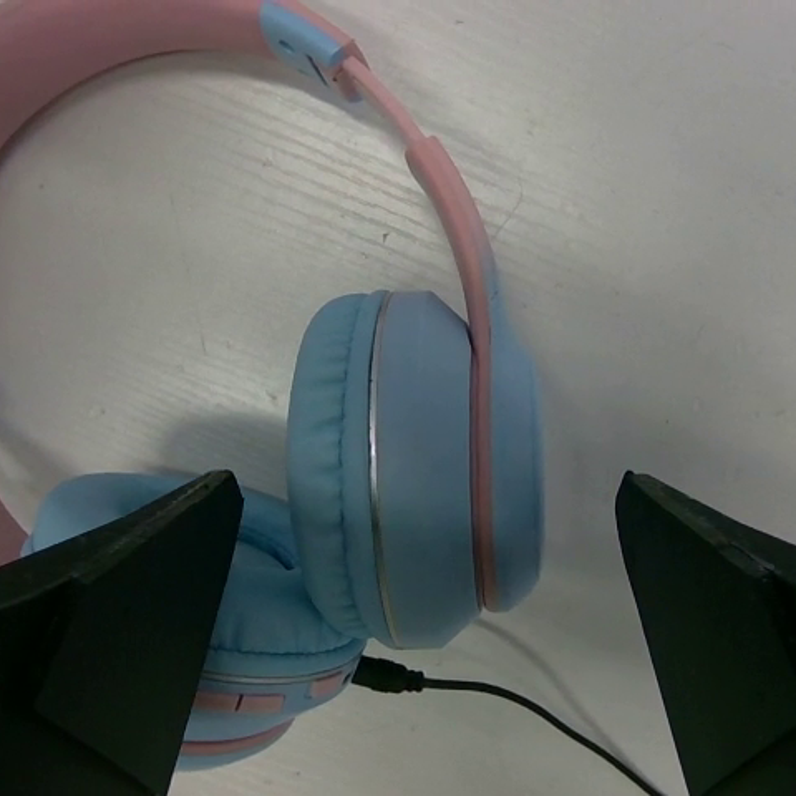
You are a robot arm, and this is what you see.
Q1. how far is the headphones from the camera along each axis (x right, y down, z forward)? give three numbers in mm.
A1. -3, 27, 130

Q2. Please report the offset of the ear cup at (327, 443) from the fingertips as a signed x, y, z triple in mm along the camera axes x right, y down, z forward.
A2. -19, -11, -18

Q3. How would the fingertips need to move, in mm along the camera axes x right, y down, z forward, to reach the pink headband? Give x, y, z.
A3. -104, -112, 21

